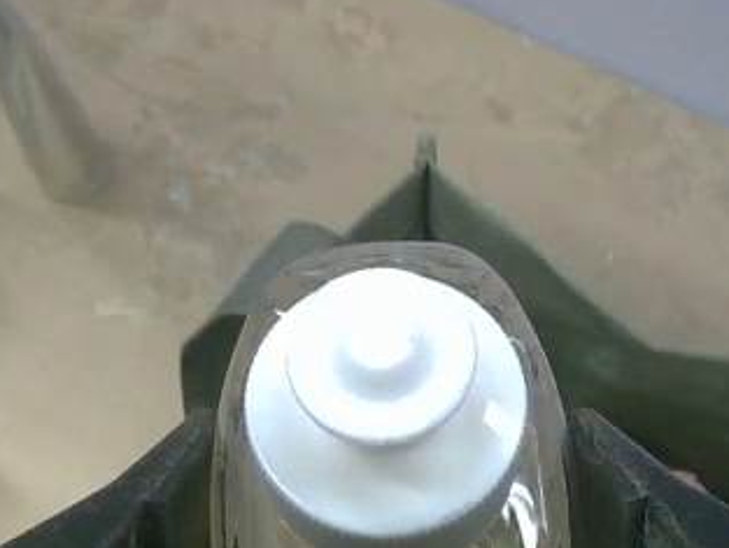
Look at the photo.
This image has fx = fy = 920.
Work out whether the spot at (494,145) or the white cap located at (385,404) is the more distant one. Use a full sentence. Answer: When the spot at (494,145) and the white cap located at (385,404) are compared by camera distance, the farther is the spot at (494,145).
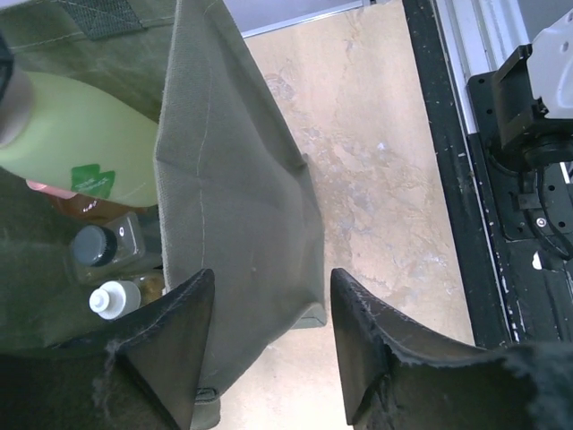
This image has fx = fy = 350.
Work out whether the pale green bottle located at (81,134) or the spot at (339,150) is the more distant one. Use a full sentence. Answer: When the pale green bottle located at (81,134) and the spot at (339,150) are compared by camera distance, the farther is the spot at (339,150).
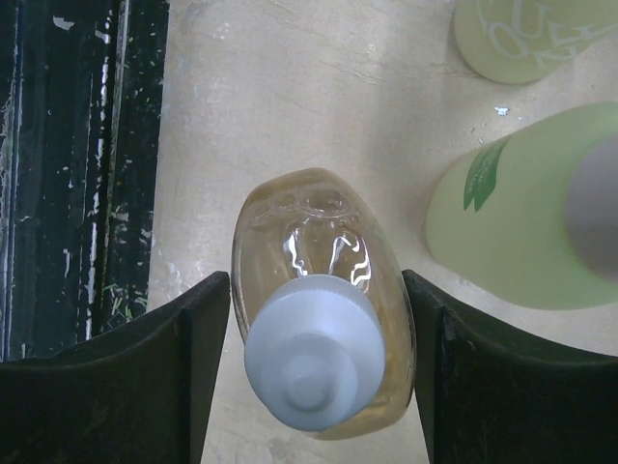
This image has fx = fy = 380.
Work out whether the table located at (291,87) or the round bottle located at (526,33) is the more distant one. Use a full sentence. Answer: When the table located at (291,87) and the round bottle located at (526,33) are compared by camera distance, the farther is the table.
